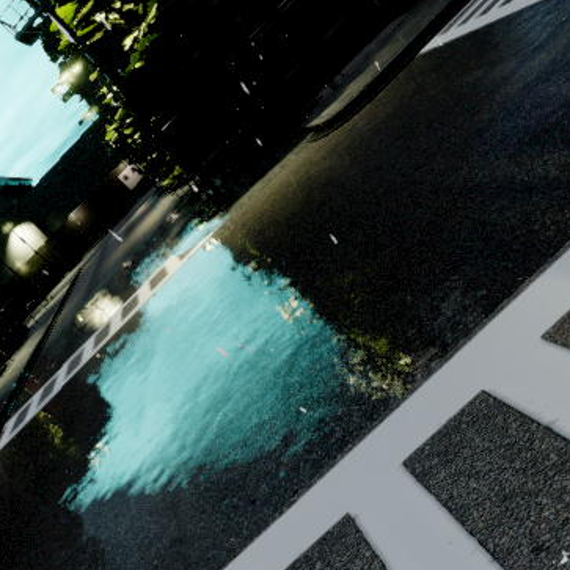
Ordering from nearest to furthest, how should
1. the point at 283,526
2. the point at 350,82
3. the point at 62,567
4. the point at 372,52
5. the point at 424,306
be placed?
the point at 283,526 → the point at 424,306 → the point at 62,567 → the point at 350,82 → the point at 372,52

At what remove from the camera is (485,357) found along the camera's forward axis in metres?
4.28

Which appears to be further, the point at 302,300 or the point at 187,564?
the point at 302,300

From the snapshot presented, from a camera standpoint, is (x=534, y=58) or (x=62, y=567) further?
(x=534, y=58)

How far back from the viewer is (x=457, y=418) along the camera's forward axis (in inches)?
156

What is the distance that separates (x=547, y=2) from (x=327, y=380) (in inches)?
322

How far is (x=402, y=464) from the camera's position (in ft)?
12.9

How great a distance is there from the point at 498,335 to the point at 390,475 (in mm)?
1457

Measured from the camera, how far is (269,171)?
16022mm

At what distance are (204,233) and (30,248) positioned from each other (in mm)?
59334

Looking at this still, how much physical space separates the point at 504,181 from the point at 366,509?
13.5 ft

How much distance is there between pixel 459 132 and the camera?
8.18 meters

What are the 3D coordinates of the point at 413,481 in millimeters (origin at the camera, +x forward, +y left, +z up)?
(3756, -929, -1469)

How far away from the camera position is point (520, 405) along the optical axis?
3.70 meters

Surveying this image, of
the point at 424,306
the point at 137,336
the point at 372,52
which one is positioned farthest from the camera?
the point at 372,52

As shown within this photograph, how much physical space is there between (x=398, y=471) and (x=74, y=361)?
607 inches

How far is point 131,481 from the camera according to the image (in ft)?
22.4

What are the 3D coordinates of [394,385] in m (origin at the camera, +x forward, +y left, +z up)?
(4.72, -0.97, -0.95)

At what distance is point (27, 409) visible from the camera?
54.8ft

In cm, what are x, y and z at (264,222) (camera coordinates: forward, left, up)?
(1237, 57, 145)

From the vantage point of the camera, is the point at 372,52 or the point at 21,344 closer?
the point at 372,52

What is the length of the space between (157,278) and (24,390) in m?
9.28

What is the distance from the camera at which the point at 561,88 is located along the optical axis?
22.9 ft
